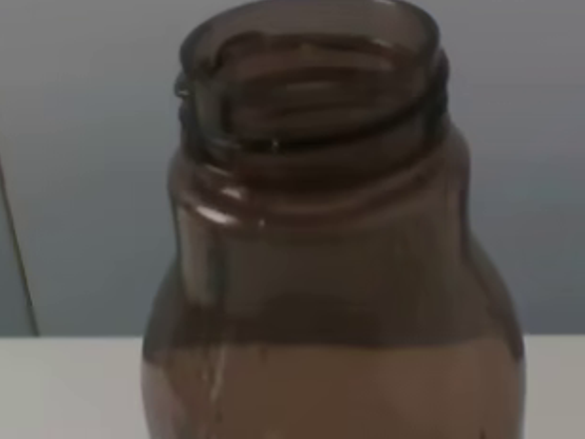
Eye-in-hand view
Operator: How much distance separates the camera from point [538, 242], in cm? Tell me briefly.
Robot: 60.5 cm from the camera.
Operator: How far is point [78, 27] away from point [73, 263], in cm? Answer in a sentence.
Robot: I get 13.9 cm.
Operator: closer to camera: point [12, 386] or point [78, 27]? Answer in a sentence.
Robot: I'd say point [12, 386].
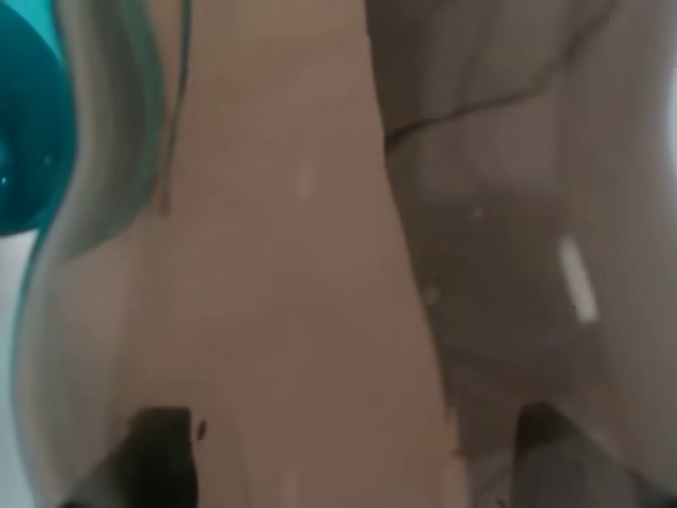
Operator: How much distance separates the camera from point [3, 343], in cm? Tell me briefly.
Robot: 21.9 cm from the camera.
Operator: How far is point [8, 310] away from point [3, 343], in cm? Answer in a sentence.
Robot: I get 1.1 cm.
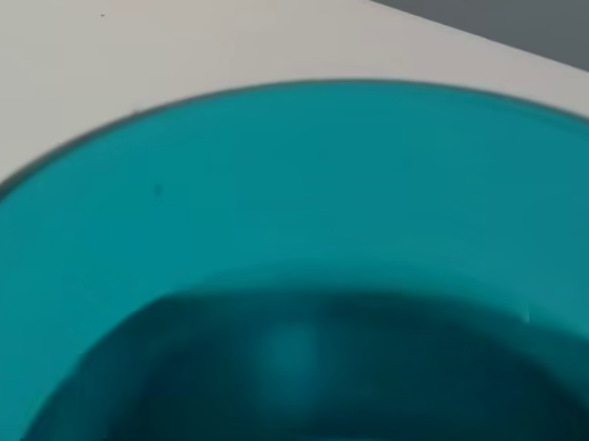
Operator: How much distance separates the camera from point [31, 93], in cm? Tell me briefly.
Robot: 27.9 cm from the camera.
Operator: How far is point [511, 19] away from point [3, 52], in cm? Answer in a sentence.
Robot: I get 28.3 cm.
